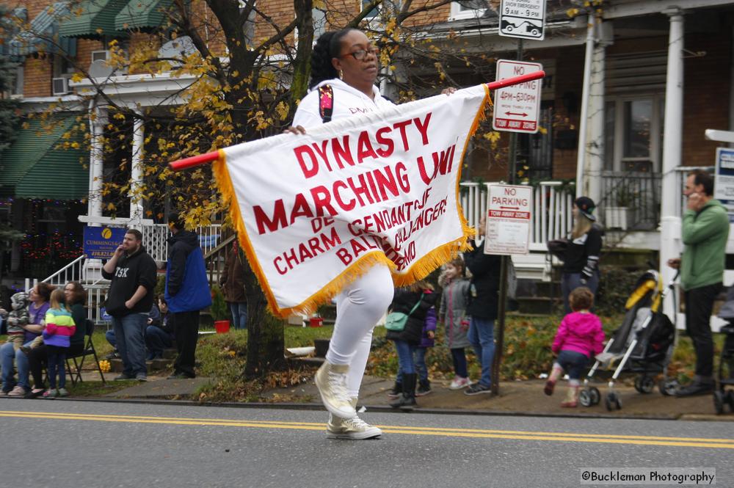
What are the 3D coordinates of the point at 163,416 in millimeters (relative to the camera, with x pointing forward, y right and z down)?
(8422, -1756, 1487)

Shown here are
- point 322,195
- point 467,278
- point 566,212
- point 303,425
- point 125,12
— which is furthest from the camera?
point 125,12

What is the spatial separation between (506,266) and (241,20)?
4.48 metres

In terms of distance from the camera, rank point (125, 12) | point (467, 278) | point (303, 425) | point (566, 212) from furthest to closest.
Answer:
point (125, 12), point (566, 212), point (467, 278), point (303, 425)

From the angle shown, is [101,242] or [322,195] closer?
[322,195]

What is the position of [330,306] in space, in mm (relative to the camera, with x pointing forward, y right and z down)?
(17172, -639, 1097)

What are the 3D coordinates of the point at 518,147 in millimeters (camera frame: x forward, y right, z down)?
(18906, 2933, -1875)

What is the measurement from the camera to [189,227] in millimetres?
11719

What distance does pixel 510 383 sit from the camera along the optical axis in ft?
35.9

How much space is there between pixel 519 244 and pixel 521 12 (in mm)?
2263

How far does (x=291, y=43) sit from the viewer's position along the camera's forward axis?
57.3 feet

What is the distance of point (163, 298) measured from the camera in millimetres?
16266

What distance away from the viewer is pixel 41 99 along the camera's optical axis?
82.7 ft

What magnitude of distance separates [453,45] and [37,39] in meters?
9.31

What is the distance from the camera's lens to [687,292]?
924cm

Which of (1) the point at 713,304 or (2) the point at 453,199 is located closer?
(2) the point at 453,199

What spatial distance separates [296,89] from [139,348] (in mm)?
4121

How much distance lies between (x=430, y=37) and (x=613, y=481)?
1109 cm

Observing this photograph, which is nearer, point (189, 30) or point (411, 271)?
point (411, 271)

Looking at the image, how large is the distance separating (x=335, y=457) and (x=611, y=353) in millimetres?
4667

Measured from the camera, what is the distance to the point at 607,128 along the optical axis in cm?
1838

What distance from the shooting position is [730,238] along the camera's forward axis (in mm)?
11922

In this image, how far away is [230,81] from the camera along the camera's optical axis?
11.8 m
